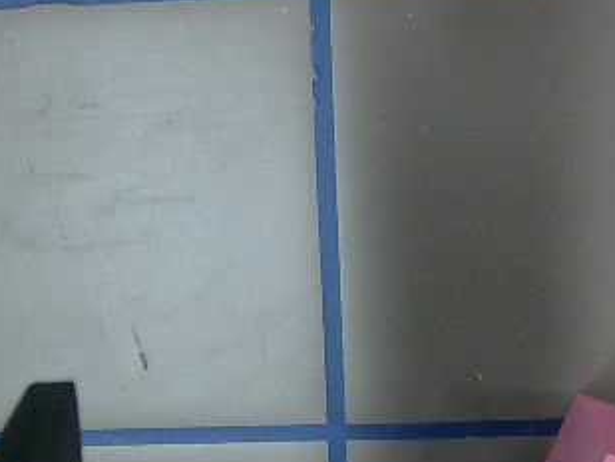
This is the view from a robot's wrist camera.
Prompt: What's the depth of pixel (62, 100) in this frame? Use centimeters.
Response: 46.0

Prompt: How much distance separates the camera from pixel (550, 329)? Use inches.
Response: 19.1

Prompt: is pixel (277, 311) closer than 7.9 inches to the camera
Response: No

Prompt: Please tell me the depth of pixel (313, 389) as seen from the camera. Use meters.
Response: 0.499

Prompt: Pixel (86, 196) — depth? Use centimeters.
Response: 47.4

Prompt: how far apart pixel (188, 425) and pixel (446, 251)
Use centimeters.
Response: 16.8

